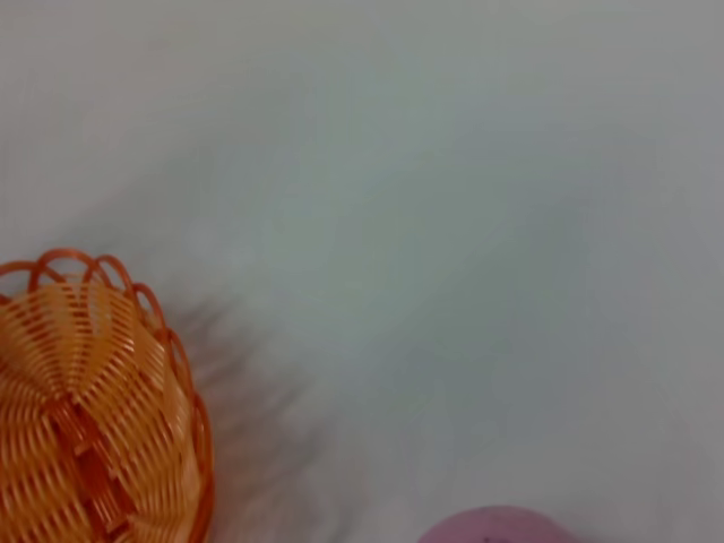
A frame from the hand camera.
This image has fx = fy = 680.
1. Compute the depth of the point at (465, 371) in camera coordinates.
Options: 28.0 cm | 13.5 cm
28.0 cm
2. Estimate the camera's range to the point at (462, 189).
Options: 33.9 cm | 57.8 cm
33.9 cm
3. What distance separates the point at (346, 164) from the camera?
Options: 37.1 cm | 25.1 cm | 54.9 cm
37.1 cm
